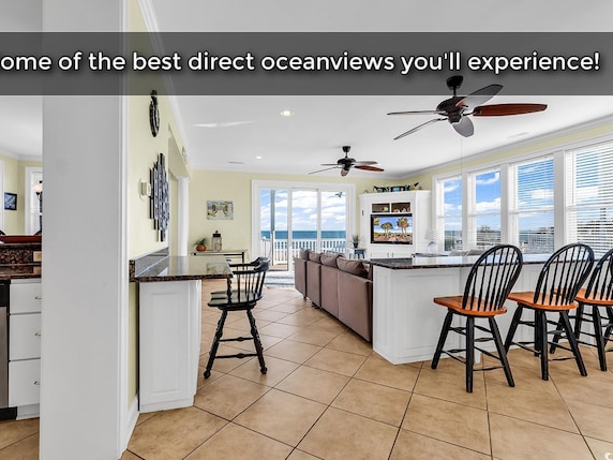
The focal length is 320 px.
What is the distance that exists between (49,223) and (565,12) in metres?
3.38

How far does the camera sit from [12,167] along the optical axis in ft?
18.4

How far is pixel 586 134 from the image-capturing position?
4.54 m

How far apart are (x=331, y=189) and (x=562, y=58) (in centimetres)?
561

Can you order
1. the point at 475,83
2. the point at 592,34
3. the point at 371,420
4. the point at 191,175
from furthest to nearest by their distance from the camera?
the point at 191,175 → the point at 475,83 → the point at 592,34 → the point at 371,420

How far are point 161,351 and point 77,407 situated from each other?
1.59ft

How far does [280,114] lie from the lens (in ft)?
13.0

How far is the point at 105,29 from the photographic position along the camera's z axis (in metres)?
1.48

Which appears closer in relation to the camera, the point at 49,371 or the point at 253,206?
the point at 49,371

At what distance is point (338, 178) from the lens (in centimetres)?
819

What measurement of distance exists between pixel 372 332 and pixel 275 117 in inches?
110

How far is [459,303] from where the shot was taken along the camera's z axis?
2472mm

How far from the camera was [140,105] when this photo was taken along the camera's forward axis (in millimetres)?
1999

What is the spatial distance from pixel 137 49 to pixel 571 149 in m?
5.55

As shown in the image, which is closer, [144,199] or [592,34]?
[144,199]

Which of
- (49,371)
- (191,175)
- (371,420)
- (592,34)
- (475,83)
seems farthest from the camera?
(191,175)

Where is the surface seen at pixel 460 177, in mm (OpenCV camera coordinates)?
(3158, -1086, 6773)

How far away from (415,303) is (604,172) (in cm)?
367

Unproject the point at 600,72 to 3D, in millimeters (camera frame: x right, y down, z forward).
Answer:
(2708, -1455, 3085)

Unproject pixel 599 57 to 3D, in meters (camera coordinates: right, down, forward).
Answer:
(2.48, -1.47, 2.84)

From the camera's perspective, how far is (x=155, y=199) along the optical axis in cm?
246

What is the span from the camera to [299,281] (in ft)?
16.8

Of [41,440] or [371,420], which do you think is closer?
[41,440]
